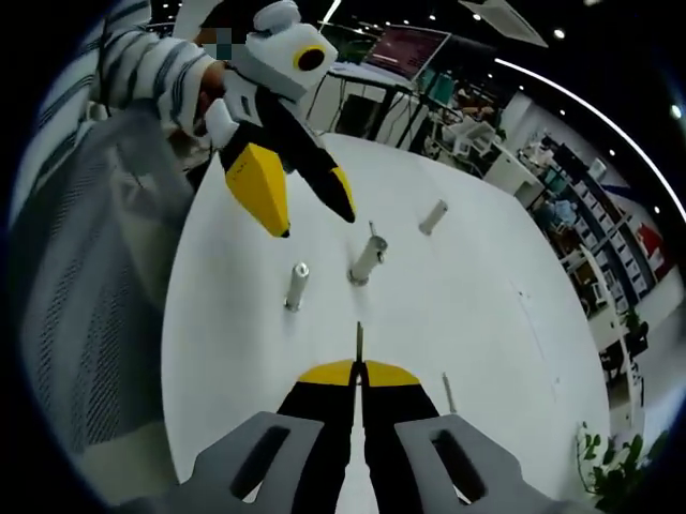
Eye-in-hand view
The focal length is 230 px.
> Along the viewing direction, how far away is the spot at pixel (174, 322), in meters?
0.162 m
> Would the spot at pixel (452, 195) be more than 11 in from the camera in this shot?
yep
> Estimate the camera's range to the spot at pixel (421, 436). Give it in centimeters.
4.7 cm
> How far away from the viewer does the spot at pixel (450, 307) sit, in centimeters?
29.3 cm
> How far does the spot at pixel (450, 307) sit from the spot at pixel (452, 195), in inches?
13.9 in
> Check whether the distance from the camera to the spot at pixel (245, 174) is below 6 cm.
nope
